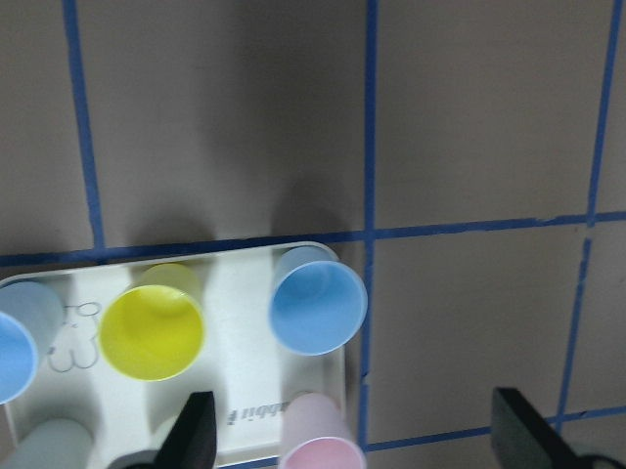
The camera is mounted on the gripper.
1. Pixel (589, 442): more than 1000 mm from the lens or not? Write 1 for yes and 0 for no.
0
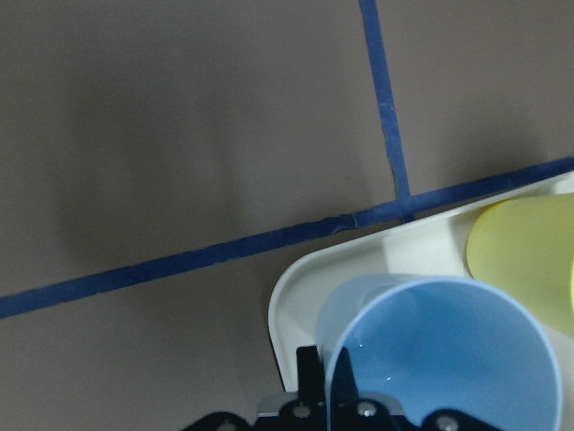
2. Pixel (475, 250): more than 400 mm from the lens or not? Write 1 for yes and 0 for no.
0
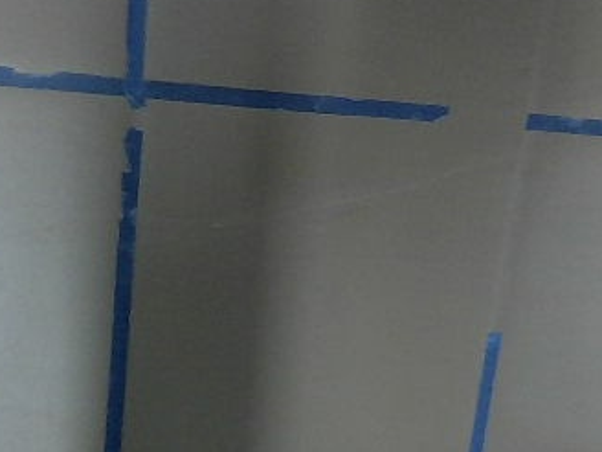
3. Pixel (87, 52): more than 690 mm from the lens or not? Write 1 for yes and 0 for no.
0
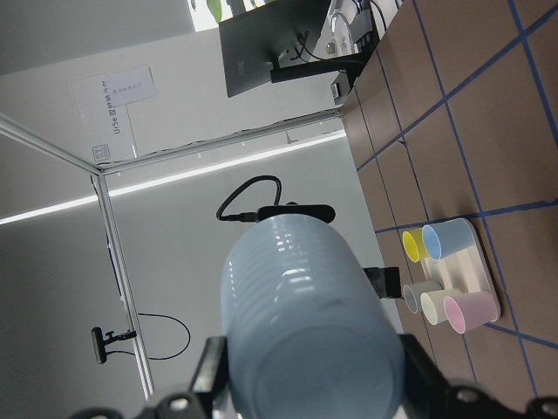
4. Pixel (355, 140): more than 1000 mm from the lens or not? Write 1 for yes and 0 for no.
1
